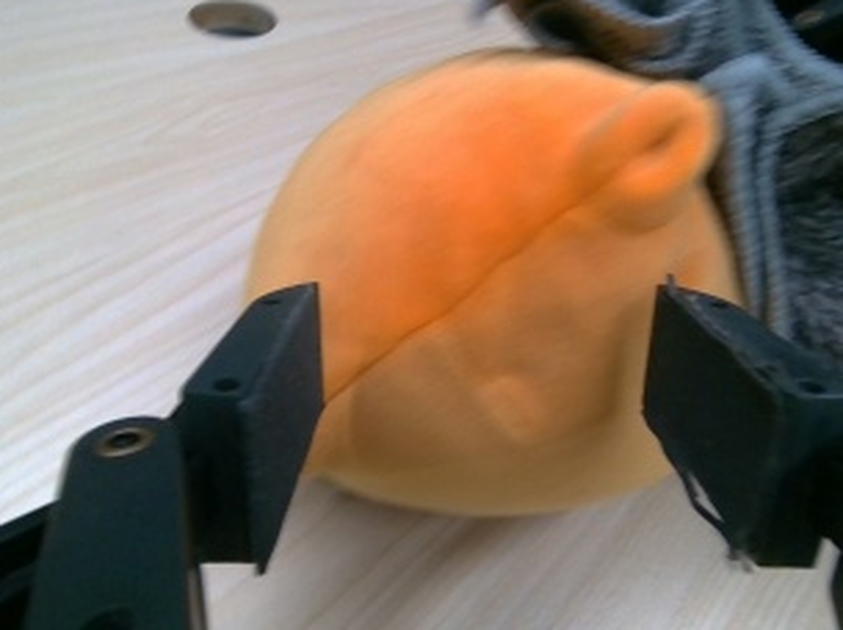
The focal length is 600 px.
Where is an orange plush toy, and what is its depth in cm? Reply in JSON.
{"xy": [493, 208], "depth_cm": 11.9}
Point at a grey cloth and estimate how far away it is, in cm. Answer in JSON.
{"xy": [684, 23], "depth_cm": 12.4}
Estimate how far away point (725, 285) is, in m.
0.132
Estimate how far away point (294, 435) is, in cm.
8.6
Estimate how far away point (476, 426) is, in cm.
12.8
